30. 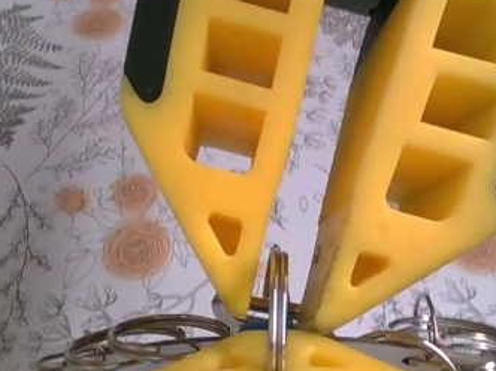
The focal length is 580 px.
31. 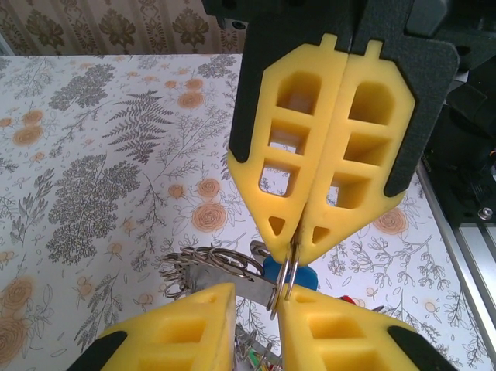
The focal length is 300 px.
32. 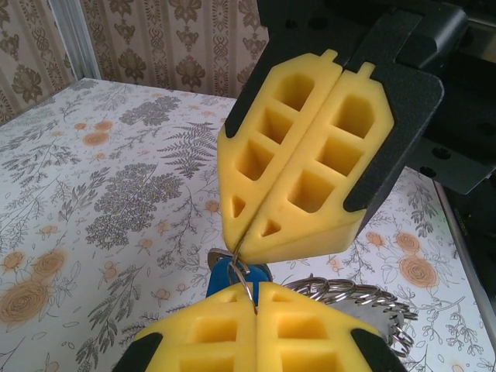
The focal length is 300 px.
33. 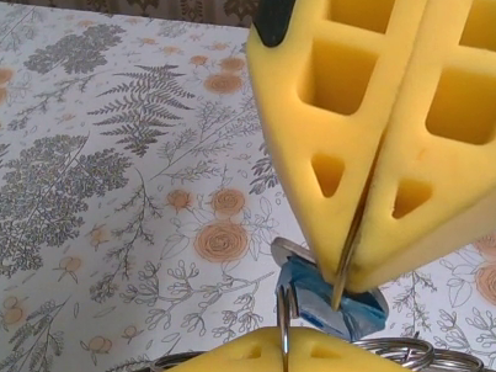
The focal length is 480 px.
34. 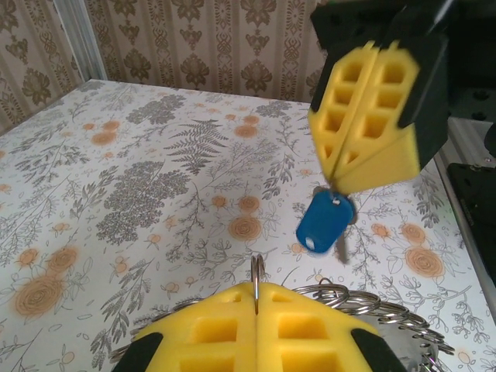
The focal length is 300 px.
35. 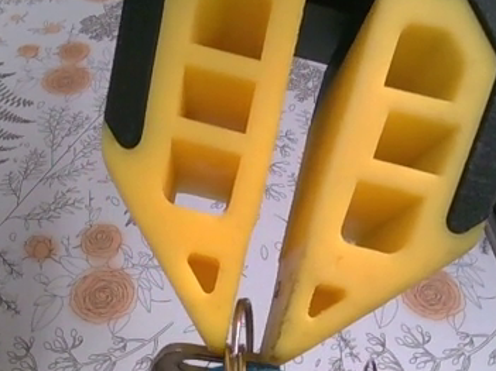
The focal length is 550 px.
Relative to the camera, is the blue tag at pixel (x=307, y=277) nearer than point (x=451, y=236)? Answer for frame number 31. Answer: Yep.
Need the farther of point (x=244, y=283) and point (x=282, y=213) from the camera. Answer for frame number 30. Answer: Depth comparison of point (x=244, y=283) and point (x=282, y=213): the farther is point (x=282, y=213).
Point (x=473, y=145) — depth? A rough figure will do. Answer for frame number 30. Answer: Seen from the camera, point (x=473, y=145) lies at a depth of 8 cm.
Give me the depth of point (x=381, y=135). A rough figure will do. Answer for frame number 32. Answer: The range from the camera to point (x=381, y=135) is 8 cm.
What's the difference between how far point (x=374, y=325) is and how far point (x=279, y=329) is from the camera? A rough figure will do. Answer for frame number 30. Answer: How much farther point (x=374, y=325) is than point (x=279, y=329) from the camera: 24 cm.
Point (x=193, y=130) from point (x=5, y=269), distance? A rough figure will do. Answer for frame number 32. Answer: Measured in 3D, the distance from point (x=193, y=130) to point (x=5, y=269) is 32 cm.
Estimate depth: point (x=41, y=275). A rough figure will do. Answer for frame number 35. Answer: The z-distance from the camera to point (x=41, y=275) is 33 cm.
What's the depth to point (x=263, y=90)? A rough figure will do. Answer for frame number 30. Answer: The distance from the camera to point (x=263, y=90) comes out to 8 cm.
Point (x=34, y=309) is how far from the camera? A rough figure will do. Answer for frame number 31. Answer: The range from the camera to point (x=34, y=309) is 29 cm.
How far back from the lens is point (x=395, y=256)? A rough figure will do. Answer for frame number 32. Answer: The distance from the camera to point (x=395, y=256) is 34 cm.
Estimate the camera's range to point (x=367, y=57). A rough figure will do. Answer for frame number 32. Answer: The distance from the camera to point (x=367, y=57) is 8 cm.
